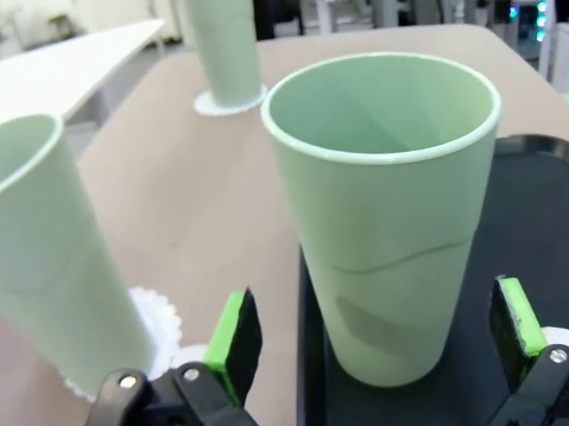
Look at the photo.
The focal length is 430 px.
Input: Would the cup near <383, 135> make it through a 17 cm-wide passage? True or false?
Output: True
